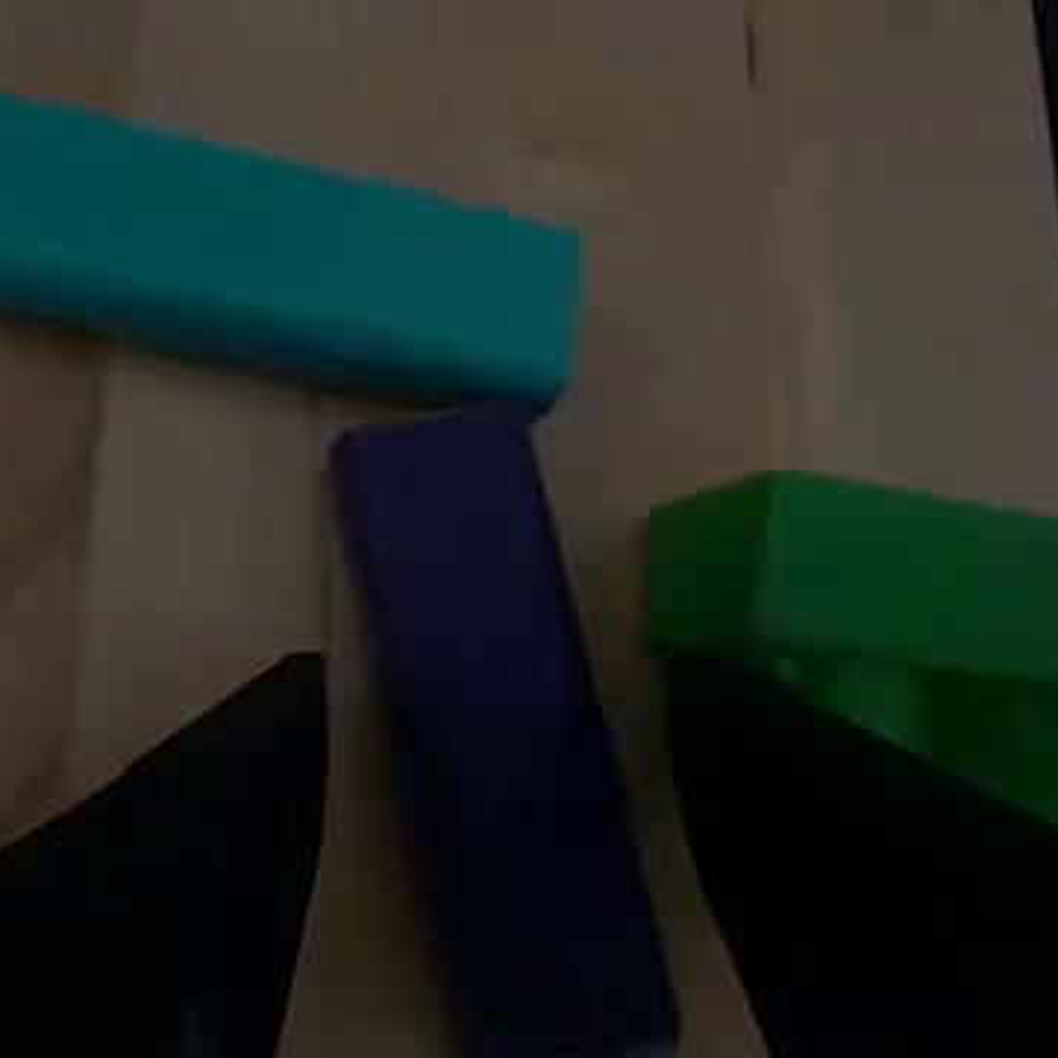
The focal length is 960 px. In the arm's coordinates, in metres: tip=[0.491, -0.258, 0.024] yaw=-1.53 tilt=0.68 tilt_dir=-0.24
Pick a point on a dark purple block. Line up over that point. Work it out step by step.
Dark purple block: at (486, 747)
Where the gripper would land: (508, 703)
Gap right in the picture ≈ -0.003 m
Gap up in the picture ≈ -0.005 m
Picture right, in the arm's axes = (cos(yaw), sin(yaw)) = (cos(-1.53), sin(-1.53)) = (0.041, -0.999)
Picture up, in the arm's axes = (-sin(yaw), cos(yaw)) = (0.999, 0.041)
Move = gap right · picture right + gap up · picture up = -0.003 · (0.041, -0.999) + (-0.005) · (0.999, 0.041) = (-0.005, 0.003) m
New position = tip + move = (0.491, -0.258) + (-0.005, 0.003) = (0.486, -0.255) m
Length of the move = √((-0.005)² + 0.003²) = 0.006 m
Lined up before moving (within 0.02 m)? 0.006 < 0.02, so yes
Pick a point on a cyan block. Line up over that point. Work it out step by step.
Cyan block: at (268, 251)
Where the gripper would land: (508, 703)
Gap right in the picture ≈ -0.030 m
Gap up in the picture ≈ 0.053 m
Picture right, in the arm's axes = (cos(yaw), sin(yaw)) = (cos(-1.53), sin(-1.53)) = (0.041, -0.999)
Picture up, in the arm's axes = (-sin(yaw), cos(yaw)) = (0.999, 0.041)
Move = gap right · picture right + gap up · picture up = -0.030 · (0.041, -0.999) + 0.053 · (0.999, 0.041) = (0.052, 0.032) m
New position = tip + move = (0.491, -0.258) + (0.052, 0.032) = (0.543, -0.226) m
Length of the move = √(0.052² + 0.032²) = 0.061 m
Lined up before moving (within 0.02 m)? 0.061 ≥ 0.02, so no
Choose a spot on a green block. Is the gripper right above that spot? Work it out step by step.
Green block: at (944, 615)
Where the gripper would land: (508, 703)
Gap right in the picture ≈ 0.043 m
Gap up in the picture ≈ 0.008 m
Picture right, in the arm's axes = (cos(yaw), sin(yaw)) = (cos(-1.53), sin(-1.53)) = (0.041, -0.999)
Picture up, in the arm's axes = (-sin(yaw), cos(yaw)) = (0.999, 0.041)
Move = gap right · picture right + gap up · picture up = 0.043 · (0.041, -0.999) + 0.008 · (0.999, 0.041) = (0.010, -0.043) m
New position = tip + move = (0.491, -0.258) + (0.010, -0.043) = (0.501, -0.301) m
Length of the move = √(0.010² + (-0.043)²) = 0.044 m
Lined up (within 0.02 m)? 0.044 ≥ 0.02, so no
